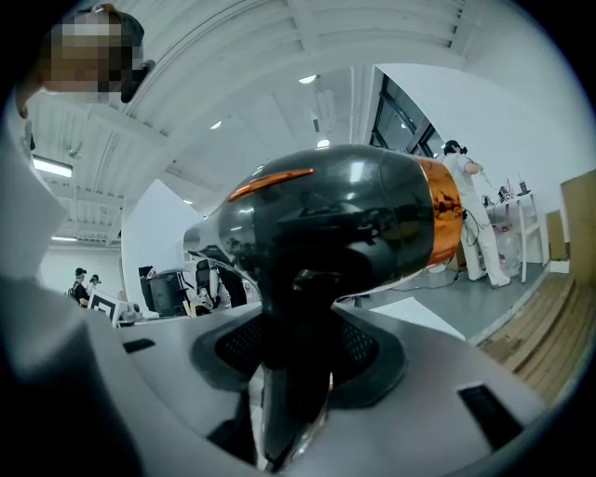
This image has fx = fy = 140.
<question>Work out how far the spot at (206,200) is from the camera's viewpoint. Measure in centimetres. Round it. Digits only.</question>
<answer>803</answer>
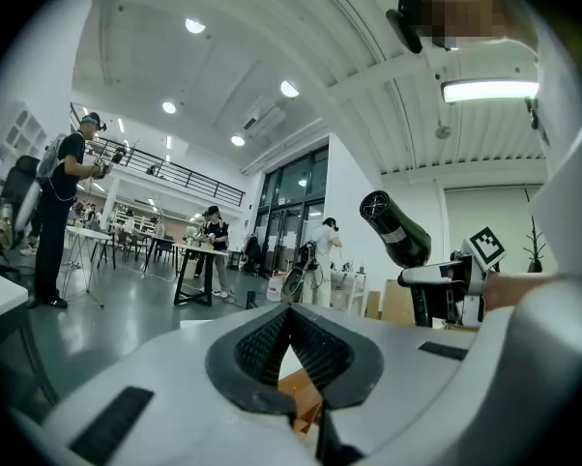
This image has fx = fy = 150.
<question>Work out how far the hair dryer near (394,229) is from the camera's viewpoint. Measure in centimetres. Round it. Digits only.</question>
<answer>18</answer>
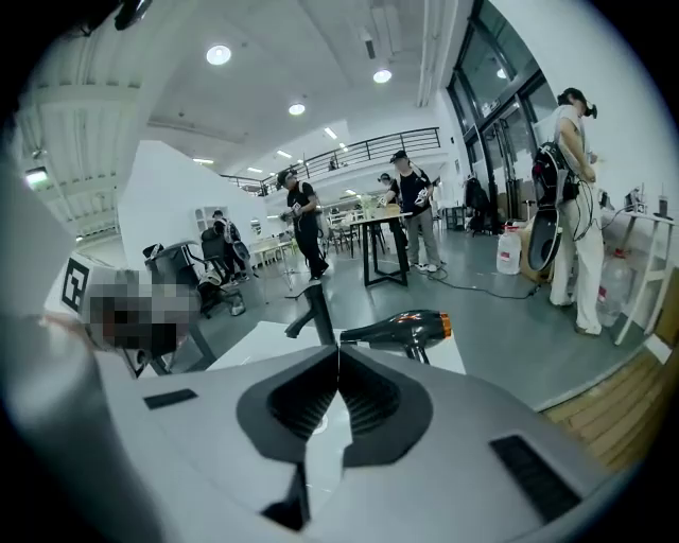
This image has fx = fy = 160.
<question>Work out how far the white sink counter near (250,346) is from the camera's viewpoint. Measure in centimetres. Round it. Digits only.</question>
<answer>43</answer>
